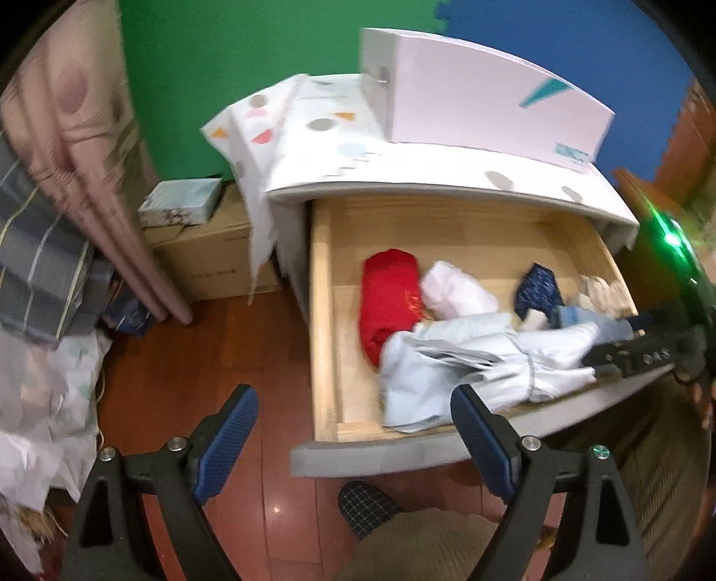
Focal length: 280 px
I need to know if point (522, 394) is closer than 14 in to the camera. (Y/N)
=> Y.
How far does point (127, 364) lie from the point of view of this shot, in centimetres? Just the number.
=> 56.4
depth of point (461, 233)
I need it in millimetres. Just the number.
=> 352
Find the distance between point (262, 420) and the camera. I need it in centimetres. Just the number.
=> 52.4
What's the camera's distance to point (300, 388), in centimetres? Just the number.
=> 55.9
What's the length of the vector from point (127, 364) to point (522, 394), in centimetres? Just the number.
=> 86.1
